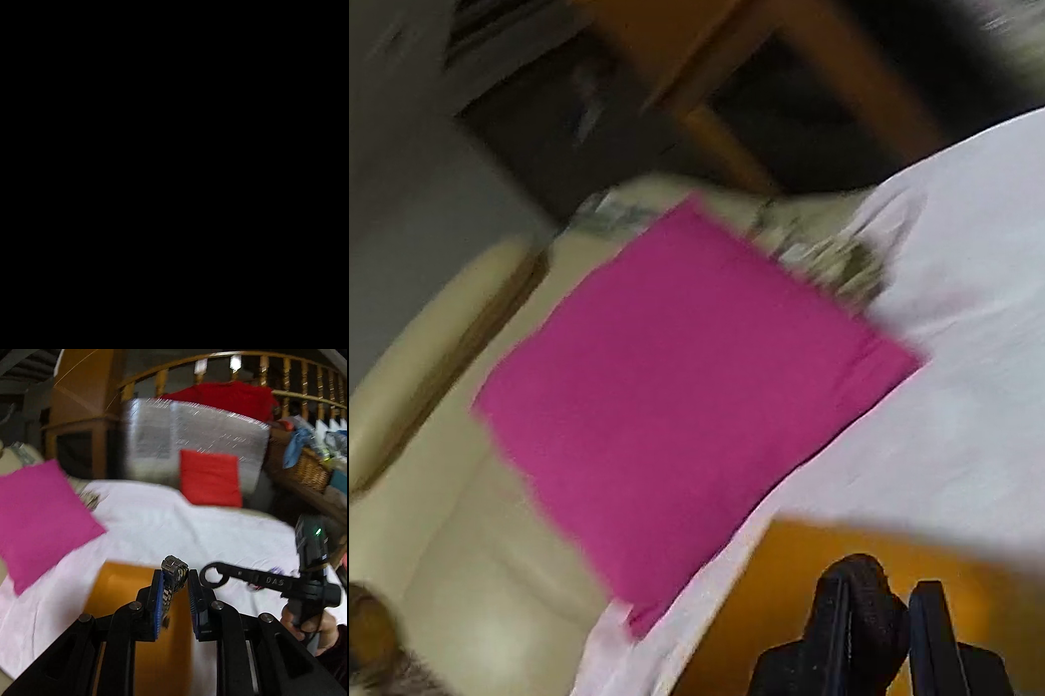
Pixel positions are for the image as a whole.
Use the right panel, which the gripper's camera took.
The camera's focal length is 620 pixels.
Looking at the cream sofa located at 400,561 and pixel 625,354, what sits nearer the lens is pixel 625,354.
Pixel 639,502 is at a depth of 0.57 meters.
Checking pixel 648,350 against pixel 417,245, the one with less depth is pixel 648,350.
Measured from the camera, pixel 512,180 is 4.51 meters away.
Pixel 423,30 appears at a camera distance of 3.25 meters.
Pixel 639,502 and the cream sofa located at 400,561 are 0.44 meters apart.
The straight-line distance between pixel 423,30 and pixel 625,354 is 3.73 meters.
